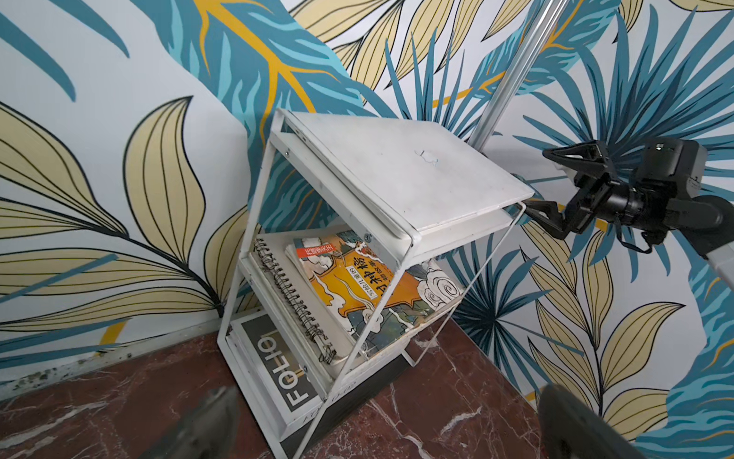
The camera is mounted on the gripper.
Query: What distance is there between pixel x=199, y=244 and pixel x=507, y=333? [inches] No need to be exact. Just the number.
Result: 28
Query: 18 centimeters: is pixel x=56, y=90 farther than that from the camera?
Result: yes
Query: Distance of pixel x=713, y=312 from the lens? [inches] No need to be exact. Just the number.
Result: 20
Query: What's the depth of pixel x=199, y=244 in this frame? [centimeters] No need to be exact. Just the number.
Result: 47
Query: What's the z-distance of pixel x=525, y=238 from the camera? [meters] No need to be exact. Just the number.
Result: 0.72
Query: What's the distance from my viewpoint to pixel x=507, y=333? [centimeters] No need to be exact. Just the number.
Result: 78
